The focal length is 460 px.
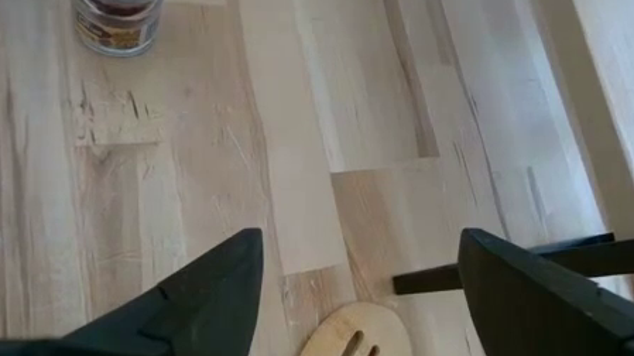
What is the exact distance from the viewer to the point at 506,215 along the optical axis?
33.0 cm

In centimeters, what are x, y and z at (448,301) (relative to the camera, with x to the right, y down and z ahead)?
(8.3, 7.8, 28.7)

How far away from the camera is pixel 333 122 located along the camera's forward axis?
287 mm

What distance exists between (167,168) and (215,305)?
0.580 feet

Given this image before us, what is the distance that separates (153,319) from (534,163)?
35.5 cm

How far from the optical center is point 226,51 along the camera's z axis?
0.268 metres

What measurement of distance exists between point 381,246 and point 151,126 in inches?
5.83

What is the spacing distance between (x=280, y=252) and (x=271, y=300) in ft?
0.084

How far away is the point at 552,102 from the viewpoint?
38.8 centimetres

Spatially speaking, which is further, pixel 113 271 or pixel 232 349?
pixel 113 271

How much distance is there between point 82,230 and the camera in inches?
8.34

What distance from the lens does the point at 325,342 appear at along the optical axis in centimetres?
23.9

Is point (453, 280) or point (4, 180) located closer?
point (4, 180)

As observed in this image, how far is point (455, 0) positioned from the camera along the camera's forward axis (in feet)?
1.212

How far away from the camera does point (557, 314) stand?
2.74 inches

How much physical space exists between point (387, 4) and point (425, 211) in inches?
6.08

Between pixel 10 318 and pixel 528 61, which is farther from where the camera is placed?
pixel 528 61

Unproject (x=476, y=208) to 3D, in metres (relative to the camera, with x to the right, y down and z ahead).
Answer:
(0.112, 0.021, 0.319)

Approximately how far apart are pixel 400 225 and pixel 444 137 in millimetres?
78

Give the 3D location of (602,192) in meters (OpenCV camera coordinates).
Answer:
(0.099, 0.005, 0.158)

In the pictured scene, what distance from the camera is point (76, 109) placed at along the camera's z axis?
0.738 feet

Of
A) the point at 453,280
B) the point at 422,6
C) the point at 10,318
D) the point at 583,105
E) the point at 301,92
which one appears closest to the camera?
the point at 583,105

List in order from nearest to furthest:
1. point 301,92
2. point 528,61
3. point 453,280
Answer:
point 453,280, point 301,92, point 528,61
